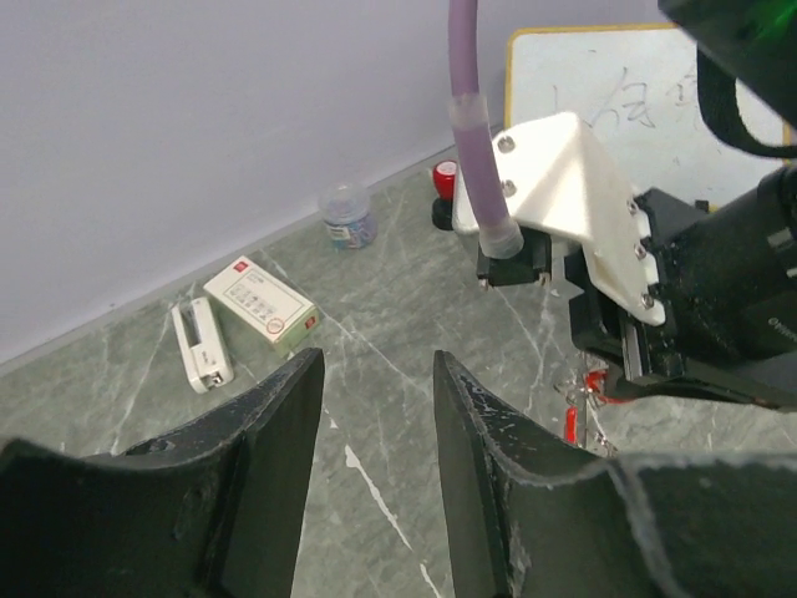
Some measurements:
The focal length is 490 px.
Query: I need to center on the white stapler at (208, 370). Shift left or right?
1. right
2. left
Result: 2
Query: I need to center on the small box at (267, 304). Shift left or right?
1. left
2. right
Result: 1
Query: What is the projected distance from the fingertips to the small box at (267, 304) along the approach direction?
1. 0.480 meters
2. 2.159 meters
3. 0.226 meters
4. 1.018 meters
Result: 3
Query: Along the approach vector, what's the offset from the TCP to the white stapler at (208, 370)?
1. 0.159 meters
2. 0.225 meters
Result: 1
